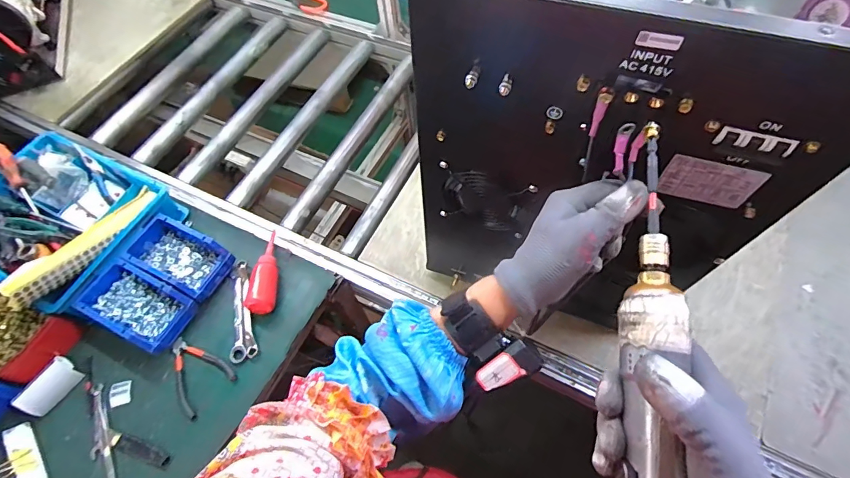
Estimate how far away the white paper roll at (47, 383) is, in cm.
67.2
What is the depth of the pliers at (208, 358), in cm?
68.5
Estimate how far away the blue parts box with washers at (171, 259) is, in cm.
75.5
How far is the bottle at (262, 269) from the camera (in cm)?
75.2
